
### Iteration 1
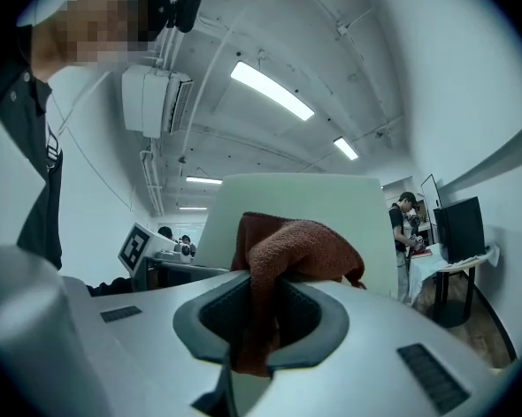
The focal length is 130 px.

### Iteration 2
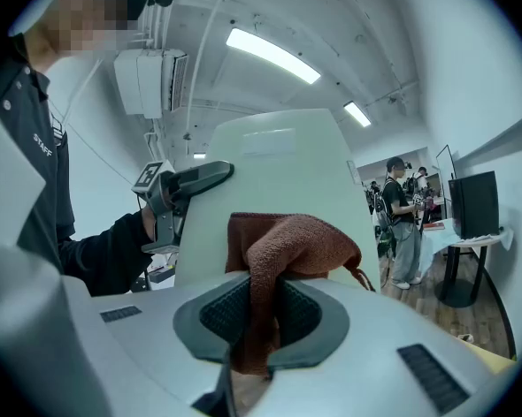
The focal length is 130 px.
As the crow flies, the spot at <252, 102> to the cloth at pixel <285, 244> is 317.3cm.
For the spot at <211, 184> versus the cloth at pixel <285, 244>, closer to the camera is the cloth at pixel <285, 244>.
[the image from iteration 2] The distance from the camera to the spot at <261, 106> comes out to 247.4cm.
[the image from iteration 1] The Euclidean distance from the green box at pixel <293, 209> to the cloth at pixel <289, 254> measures 7.9cm.
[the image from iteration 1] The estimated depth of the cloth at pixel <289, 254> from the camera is 8.9cm.
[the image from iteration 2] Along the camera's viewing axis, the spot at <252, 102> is 233.9cm out.
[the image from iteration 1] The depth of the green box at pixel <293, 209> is 16.0cm.
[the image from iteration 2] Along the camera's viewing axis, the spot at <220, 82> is 171.3cm out.
